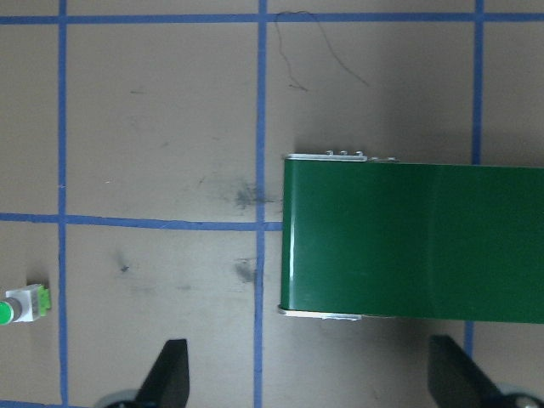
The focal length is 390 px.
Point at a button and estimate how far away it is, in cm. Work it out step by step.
Position in the image: (19, 305)
Opposite edges: (23, 287), (26, 322)
Size in pixels = √((26 − 23)² + (322 − 287)²) = 35 px
Real size ≈ 3.9 cm
Depth = focal length × real size ÷ size in pixels = 390 × 3.9 ÷ 35 = 43.5 cm
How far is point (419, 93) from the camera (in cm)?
41.8
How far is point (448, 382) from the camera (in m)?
0.13
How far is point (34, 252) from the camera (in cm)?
46.2
